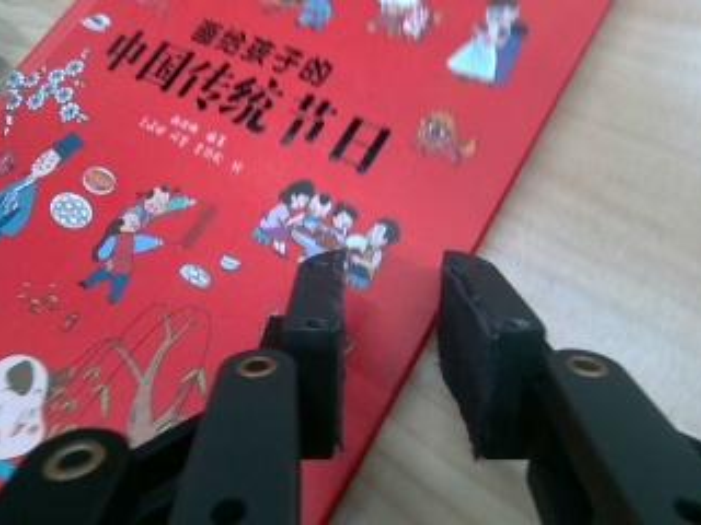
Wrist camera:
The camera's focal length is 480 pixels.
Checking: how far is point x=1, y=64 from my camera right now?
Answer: 19.5 centimetres
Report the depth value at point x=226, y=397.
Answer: 6.3 centimetres
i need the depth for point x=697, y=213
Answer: 12.1 centimetres
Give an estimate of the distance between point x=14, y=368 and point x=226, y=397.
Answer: 11.9 centimetres
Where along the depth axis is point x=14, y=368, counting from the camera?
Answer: 14.4 centimetres
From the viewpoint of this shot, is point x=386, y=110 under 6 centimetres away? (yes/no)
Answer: no
